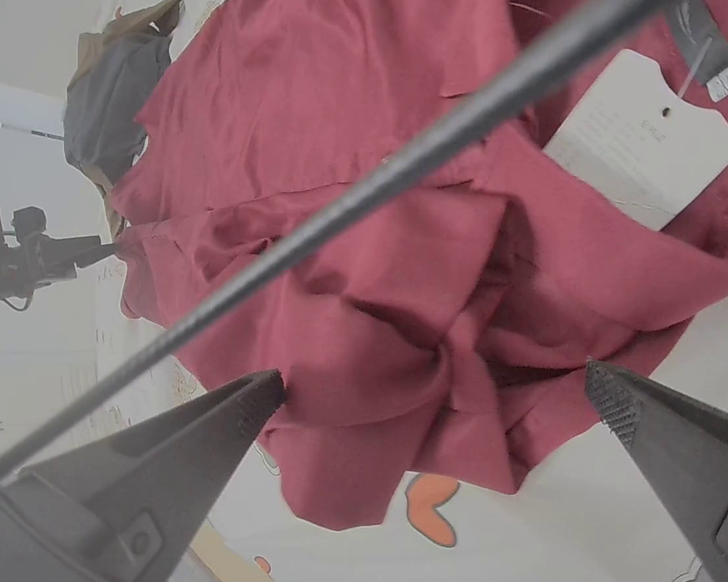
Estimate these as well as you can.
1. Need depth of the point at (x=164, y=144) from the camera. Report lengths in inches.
about 16 in
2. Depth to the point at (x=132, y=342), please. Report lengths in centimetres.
about 54 cm
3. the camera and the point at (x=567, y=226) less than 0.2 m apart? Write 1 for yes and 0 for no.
1
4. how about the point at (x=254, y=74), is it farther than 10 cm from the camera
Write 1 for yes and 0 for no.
1
